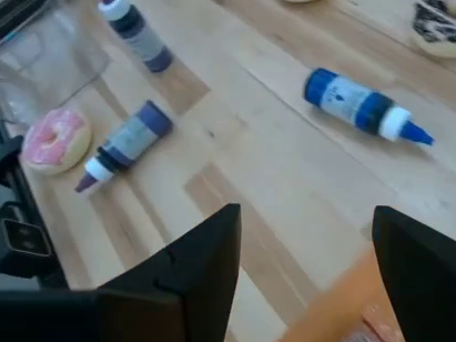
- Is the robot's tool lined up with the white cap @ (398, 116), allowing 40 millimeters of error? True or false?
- False
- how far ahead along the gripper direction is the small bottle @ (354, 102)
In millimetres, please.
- 203 millimeters
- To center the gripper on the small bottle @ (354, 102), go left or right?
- Right
